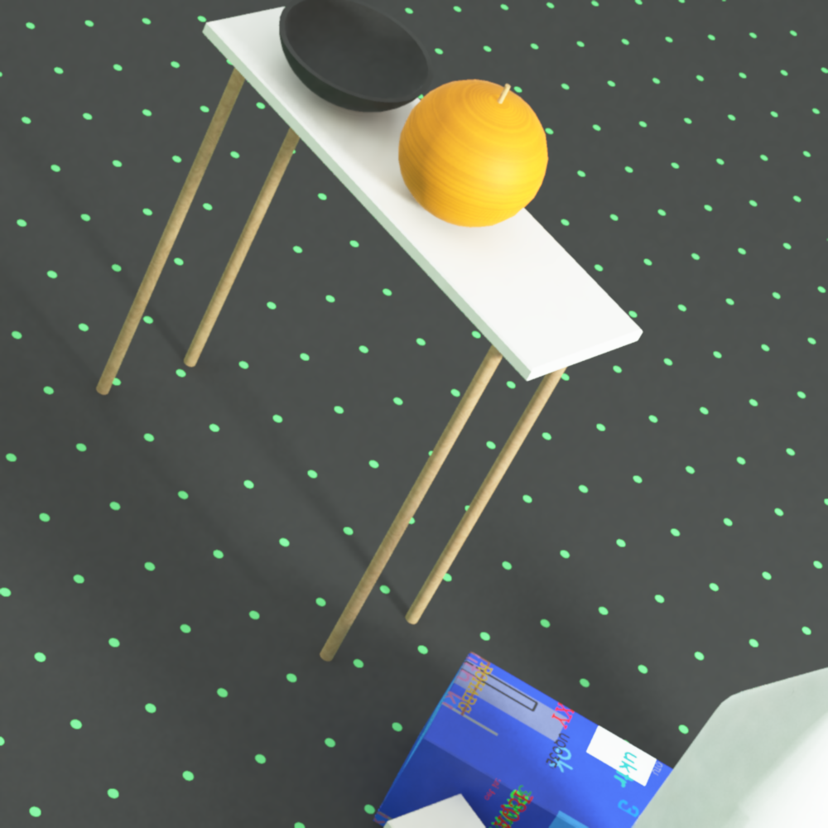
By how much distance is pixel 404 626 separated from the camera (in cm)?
148.7

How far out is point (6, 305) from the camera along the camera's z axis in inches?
60.84

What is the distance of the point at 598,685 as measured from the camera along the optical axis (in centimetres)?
151.3

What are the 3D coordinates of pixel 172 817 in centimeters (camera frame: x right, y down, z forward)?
(-11.8, 19.8, 133.3)

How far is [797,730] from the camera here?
114.1cm

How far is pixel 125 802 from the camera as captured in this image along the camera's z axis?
1328 millimetres

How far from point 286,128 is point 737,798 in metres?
0.740

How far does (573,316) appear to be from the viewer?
1318 millimetres

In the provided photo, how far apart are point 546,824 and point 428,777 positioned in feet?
0.205

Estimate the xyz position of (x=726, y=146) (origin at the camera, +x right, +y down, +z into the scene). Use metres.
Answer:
(0.224, -0.191, 1.953)

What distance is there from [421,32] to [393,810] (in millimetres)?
710

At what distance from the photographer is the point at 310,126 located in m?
1.345

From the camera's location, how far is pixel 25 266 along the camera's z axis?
1.575 meters

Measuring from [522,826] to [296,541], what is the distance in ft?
0.776

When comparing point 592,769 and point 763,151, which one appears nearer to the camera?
point 592,769

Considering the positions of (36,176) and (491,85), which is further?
(36,176)

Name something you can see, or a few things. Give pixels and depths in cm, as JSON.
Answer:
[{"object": "bowl", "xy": [353, 54], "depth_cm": 139.6}]

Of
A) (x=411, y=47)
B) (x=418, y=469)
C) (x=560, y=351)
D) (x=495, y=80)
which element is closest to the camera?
(x=560, y=351)
